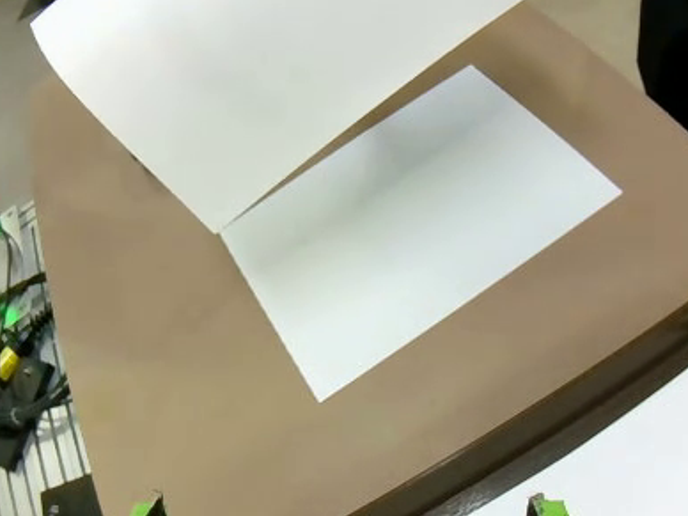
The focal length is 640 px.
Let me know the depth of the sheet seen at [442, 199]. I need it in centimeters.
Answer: 52.8 cm.
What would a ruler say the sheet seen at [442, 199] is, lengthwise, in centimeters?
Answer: 29.1 cm.
